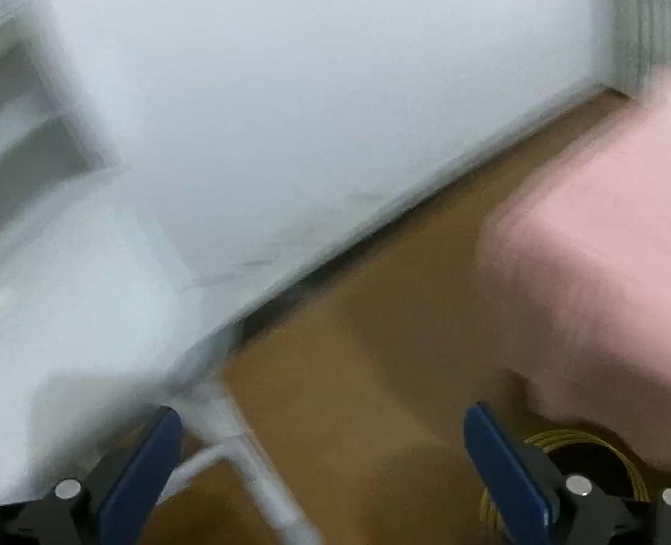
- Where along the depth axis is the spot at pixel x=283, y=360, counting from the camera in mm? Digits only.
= 979
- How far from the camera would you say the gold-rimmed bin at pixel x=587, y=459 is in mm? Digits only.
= 454
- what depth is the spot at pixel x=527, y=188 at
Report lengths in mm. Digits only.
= 1308
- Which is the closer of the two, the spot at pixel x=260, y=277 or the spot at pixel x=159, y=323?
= spot at pixel x=159, y=323
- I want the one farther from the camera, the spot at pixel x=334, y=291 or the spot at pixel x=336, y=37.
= spot at pixel x=334, y=291
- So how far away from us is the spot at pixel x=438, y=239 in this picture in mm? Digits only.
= 1195
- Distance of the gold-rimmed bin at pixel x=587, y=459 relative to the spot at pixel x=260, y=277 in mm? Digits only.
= 859
